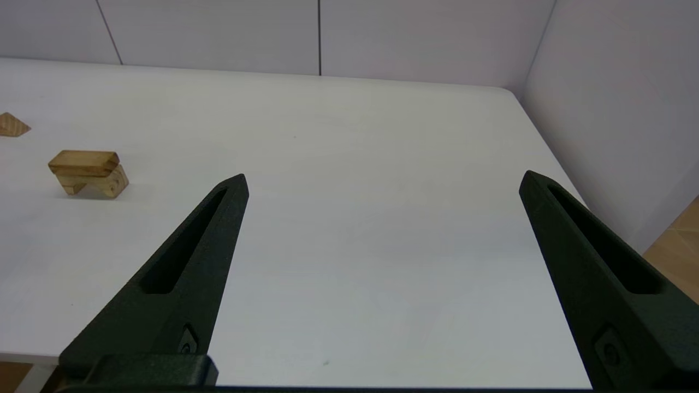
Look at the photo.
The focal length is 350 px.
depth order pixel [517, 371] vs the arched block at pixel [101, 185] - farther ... the arched block at pixel [101, 185]
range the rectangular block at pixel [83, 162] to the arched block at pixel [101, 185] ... 1.1 inches
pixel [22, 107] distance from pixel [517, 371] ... 29.2 inches
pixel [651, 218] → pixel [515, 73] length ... 14.6 inches
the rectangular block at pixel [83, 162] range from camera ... 14.3 inches
